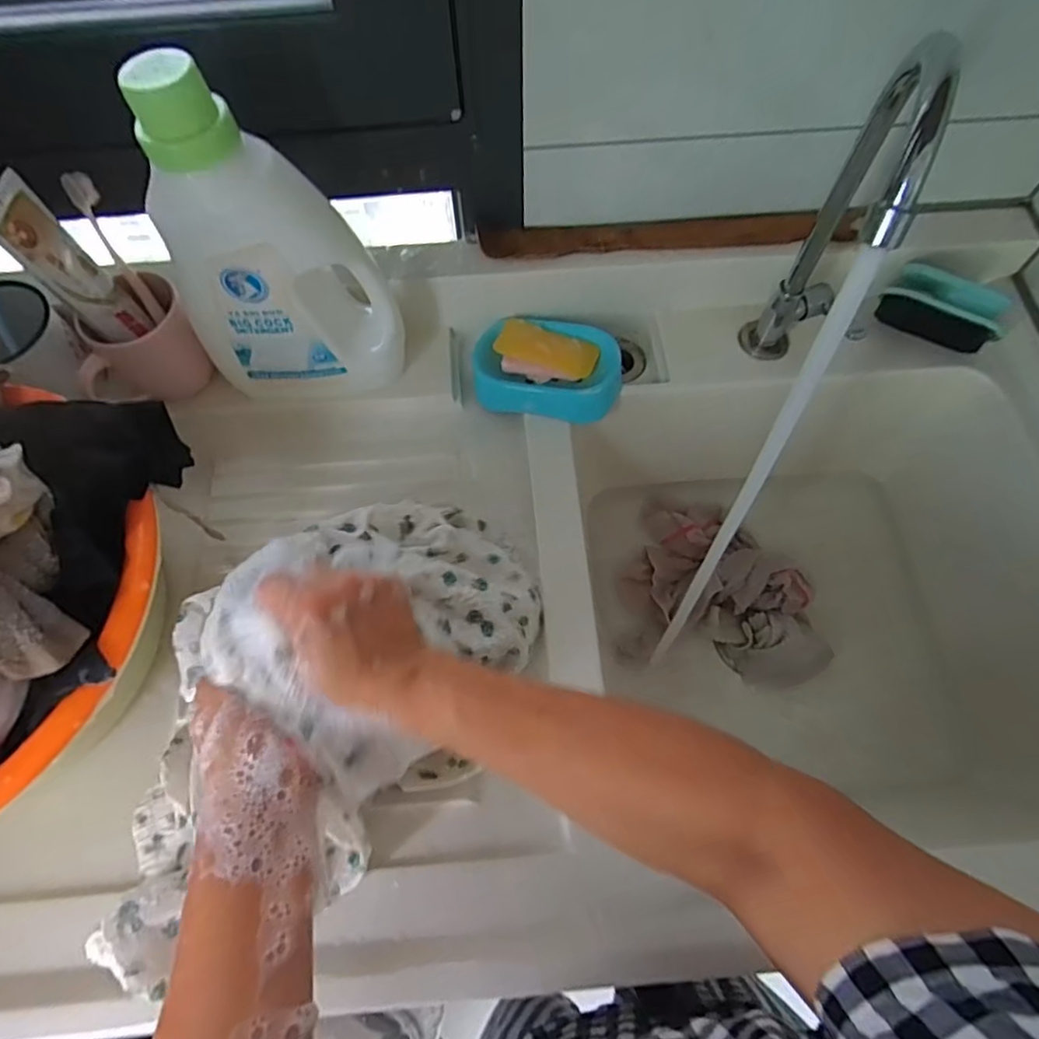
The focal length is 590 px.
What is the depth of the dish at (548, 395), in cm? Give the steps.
Endpoints: (471, 358), (622, 380)
True size: about 15.1 cm
Size in the image = sqrt((622 - 471)^2 + (380 - 358)^2) = 153 px
Depth = focal length * true size / size in the image = 590 * 15.1 / 153 = 58.2 cm
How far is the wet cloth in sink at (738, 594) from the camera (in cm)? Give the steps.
Endpoints: (617, 653), (833, 655)
True size: about 24.4 cm
Size in the image = sqrt((833 - 617)^2 + (655 - 653)^2) = 216 px
Depth = focal length * true size / size in the image = 590 * 24.4 / 216 = 66.6 cm
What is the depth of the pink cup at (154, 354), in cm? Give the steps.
Endpoints: (80, 368), (215, 368)
True size: about 12.2 cm
Size in the image = 215 - 80 = 135 px
Depth = focal length * true size / size in the image = 590 * 12.2 / 135 = 53.3 cm
